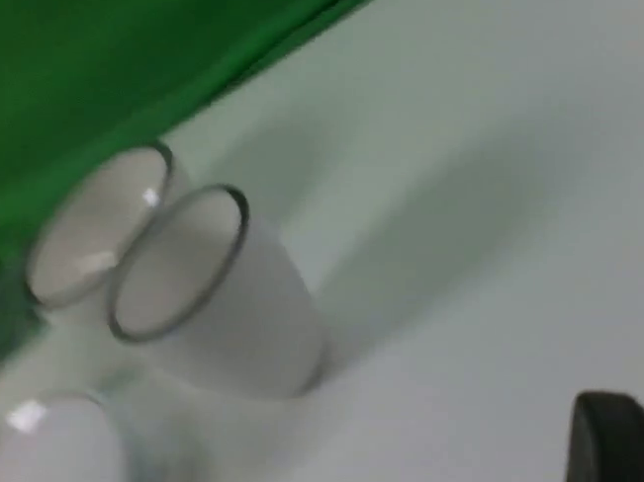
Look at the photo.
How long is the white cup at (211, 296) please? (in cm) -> roughly 9.7 centimeters
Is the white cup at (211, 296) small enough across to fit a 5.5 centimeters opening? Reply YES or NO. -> NO
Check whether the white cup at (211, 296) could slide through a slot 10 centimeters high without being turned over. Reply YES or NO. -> YES
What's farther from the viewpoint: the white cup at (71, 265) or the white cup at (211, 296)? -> the white cup at (71, 265)
